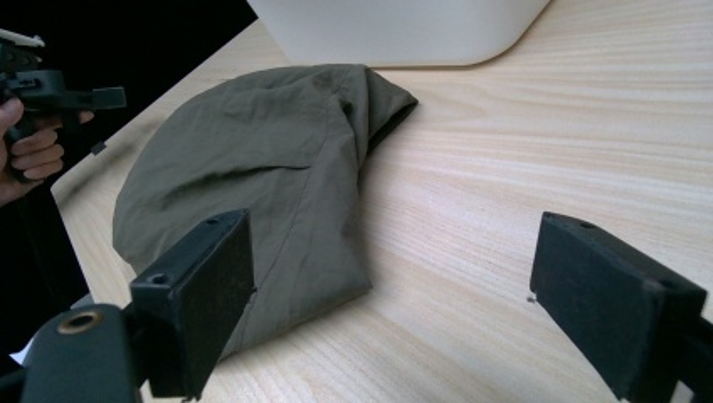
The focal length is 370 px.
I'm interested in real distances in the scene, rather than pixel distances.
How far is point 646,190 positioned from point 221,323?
0.16 meters

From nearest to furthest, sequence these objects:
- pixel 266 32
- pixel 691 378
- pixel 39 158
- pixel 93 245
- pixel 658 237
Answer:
pixel 691 378 → pixel 658 237 → pixel 93 245 → pixel 39 158 → pixel 266 32

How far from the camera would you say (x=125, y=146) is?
0.51 metres

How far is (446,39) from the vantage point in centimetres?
24.1

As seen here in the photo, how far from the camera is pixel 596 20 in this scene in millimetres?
227

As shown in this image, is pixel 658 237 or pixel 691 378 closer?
pixel 691 378

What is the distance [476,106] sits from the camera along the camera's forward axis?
0.22m

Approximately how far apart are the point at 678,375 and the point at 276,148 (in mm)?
200

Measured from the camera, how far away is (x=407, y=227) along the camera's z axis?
0.600 ft

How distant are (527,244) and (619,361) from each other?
0.279ft

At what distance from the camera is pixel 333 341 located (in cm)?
15.8

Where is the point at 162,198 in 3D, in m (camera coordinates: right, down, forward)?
(-0.124, -0.001, 0.234)

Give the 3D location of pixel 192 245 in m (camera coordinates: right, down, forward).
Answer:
(-0.034, 0.009, 0.077)

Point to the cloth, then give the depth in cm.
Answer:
(253, 177), 21.4 cm

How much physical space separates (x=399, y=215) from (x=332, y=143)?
5.6 centimetres

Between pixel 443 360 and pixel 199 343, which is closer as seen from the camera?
pixel 199 343

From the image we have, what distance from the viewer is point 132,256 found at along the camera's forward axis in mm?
237

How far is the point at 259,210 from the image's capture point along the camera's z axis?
19.9 centimetres
